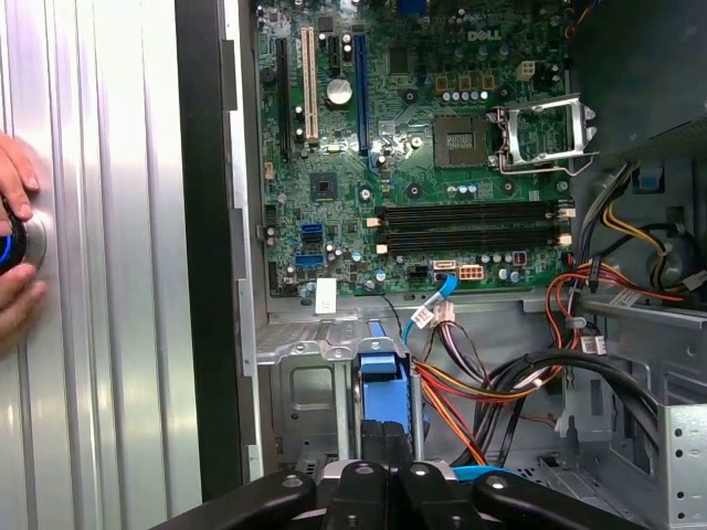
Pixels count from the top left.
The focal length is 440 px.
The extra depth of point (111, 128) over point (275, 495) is 27 centimetres.
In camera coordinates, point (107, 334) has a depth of 37 centimetres.
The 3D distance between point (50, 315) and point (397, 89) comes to 34 centimetres.
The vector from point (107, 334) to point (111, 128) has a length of 17 centimetres.
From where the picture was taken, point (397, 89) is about 34 centimetres away.
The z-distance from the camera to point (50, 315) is 37 centimetres.
